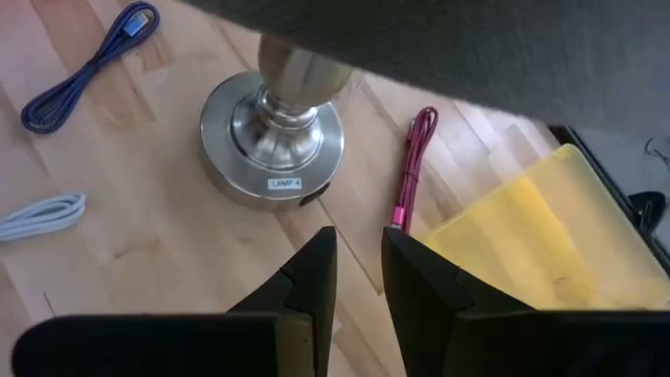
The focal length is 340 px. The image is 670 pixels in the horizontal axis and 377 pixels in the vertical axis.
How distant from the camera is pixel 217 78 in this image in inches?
12.89

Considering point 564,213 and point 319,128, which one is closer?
point 319,128

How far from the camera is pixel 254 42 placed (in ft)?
1.173

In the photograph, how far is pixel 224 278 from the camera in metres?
0.269

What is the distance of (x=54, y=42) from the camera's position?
0.285 metres

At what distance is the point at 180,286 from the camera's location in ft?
0.840

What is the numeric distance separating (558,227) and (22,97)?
1.828ft

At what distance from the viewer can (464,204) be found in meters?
0.381

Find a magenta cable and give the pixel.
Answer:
(411, 165)

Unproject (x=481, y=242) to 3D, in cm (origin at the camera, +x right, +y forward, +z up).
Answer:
(16.2, 37.0, -6.0)

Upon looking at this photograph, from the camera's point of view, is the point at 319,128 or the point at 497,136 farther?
the point at 497,136

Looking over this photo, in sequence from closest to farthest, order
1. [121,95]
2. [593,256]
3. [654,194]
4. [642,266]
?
[121,95]
[642,266]
[593,256]
[654,194]

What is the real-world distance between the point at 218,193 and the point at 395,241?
0.225 metres

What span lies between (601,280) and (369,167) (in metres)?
0.304

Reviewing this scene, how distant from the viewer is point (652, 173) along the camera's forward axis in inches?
19.55

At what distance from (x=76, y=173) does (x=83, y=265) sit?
0.232 ft

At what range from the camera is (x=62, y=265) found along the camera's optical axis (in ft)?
0.772

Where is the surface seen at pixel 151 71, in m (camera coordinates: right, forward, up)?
(-0.163, 0.306, 0.104)
